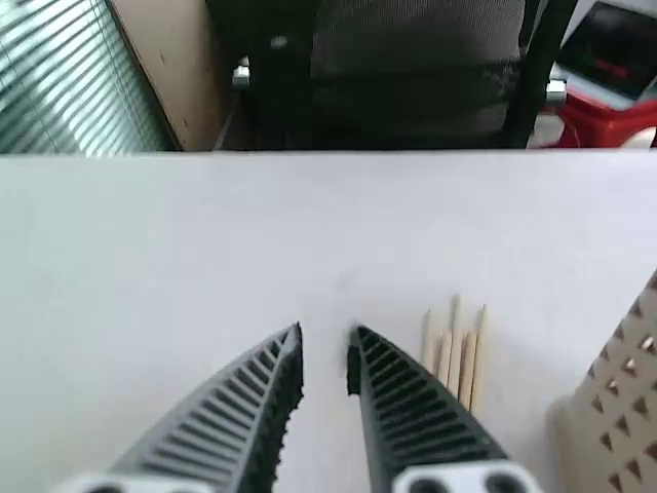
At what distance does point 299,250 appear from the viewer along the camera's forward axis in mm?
329

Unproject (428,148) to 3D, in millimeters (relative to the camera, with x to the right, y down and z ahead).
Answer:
(158, -158, 739)

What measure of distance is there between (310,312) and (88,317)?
0.141 m

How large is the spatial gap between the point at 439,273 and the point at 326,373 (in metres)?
0.103

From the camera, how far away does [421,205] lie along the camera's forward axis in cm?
35.6

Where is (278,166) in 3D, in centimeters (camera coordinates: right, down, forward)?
(-4.4, -6.9, 40.0)

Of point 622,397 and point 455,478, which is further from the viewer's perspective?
point 622,397

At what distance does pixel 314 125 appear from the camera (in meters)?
0.733

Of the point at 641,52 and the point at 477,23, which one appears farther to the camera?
the point at 641,52

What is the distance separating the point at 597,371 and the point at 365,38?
1.758ft

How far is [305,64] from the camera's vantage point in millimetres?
663

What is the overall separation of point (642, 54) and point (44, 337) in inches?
49.14

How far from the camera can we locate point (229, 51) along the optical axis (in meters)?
1.336

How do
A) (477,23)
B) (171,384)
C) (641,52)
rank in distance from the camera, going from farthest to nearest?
(641,52)
(477,23)
(171,384)

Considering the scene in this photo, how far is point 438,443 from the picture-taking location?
0.279ft

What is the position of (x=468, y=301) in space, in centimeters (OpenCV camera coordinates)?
(8.7, 3.4, 28.9)

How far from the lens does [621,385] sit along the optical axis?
0.573 feet

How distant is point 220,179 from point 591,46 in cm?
110.4

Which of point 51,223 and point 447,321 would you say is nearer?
point 447,321

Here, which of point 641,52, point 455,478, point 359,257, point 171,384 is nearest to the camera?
point 455,478

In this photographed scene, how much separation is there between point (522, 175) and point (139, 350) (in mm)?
311

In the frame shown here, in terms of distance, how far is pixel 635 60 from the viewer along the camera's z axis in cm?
104.2

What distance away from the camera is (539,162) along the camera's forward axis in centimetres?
38.6
